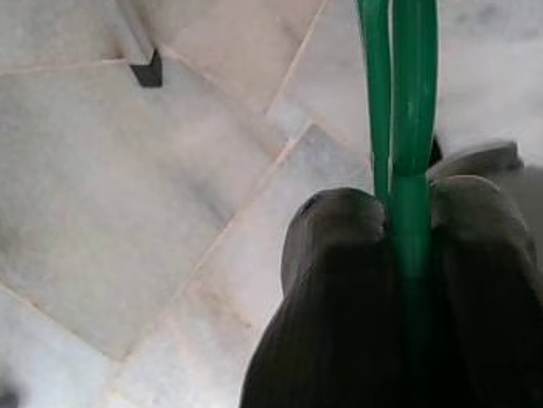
Based on this photo, what's the distance between the surface at x=224, y=241 and the surface at x=186, y=22? Tell me briefly.

It's about 0.221 metres.

What's the spatial distance between the surface at x=100, y=44 and the surface at x=210, y=11? Tell me briefly.

Approximately 0.115 metres.

Roughly how far is the surface at x=213, y=207 from the surface at x=222, y=297 in the actual scene? Tell me briefly.

It's about 0.095 metres.

